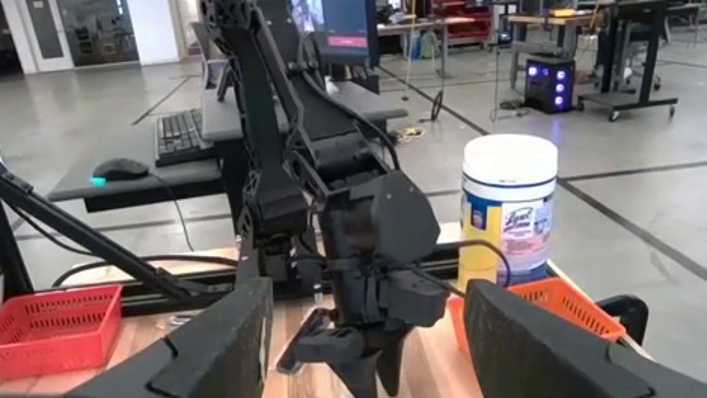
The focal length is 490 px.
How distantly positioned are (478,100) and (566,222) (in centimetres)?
284.0

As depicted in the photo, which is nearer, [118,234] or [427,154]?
[118,234]

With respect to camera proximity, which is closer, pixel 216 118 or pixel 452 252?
pixel 452 252

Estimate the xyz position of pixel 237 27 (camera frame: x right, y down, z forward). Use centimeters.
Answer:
(-13.1, -19.2, 54.8)

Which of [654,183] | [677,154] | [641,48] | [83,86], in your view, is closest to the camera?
[654,183]

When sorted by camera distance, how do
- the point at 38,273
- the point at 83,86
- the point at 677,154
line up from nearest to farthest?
1. the point at 38,273
2. the point at 677,154
3. the point at 83,86

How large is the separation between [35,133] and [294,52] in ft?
15.673

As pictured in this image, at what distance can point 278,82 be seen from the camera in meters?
0.484

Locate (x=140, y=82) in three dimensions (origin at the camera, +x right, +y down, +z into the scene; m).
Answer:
(-2.297, -1.260, 5.179)

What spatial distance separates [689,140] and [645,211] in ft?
4.633

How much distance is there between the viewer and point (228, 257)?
31.55 inches

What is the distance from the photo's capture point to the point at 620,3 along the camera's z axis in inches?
162.09

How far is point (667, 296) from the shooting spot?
81.59 inches

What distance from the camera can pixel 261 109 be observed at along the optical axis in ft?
1.970

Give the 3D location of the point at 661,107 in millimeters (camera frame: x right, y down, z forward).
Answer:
(2749, -815, 4586)

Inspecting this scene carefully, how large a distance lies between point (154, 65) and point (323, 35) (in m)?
5.210

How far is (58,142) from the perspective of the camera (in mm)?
4040

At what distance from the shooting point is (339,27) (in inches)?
37.28

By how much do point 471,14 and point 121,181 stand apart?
219.87 inches

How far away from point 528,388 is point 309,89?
0.432 meters

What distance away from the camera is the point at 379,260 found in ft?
1.346

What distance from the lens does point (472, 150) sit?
0.604 meters

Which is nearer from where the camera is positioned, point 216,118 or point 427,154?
point 216,118
